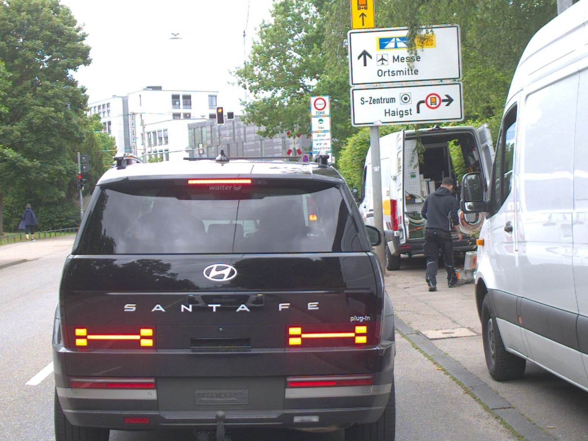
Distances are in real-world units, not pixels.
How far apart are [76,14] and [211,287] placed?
5581 cm

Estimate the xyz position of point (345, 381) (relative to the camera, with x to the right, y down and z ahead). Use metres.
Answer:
(0.26, 0.80, 6.50)

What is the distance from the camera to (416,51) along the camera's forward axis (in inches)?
916

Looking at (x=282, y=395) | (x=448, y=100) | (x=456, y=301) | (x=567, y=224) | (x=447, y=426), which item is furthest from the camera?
(x=448, y=100)

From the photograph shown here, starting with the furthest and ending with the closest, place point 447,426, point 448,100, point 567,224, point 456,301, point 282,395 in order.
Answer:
point 448,100 > point 456,301 > point 447,426 > point 567,224 > point 282,395

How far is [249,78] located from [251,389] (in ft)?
188

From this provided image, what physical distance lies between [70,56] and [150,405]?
178 feet

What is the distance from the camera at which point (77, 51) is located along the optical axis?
196 ft

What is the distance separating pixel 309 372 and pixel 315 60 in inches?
2455

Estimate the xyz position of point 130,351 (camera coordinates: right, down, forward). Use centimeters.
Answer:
(-82, 65, 647)

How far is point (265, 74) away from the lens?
62.3m

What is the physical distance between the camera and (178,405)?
645 centimetres

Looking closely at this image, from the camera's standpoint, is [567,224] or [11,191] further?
[11,191]

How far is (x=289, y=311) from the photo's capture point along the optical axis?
6495 millimetres

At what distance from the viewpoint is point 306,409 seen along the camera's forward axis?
6.40 metres

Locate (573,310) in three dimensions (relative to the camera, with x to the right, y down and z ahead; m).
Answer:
(1.63, 0.52, 7.62)

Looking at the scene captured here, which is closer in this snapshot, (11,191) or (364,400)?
(364,400)

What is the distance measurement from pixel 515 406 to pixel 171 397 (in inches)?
147

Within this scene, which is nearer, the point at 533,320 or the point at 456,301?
the point at 533,320

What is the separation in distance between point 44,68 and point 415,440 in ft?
173

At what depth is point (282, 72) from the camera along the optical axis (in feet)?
216

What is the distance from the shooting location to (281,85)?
62.4m

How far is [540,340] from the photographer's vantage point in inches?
339
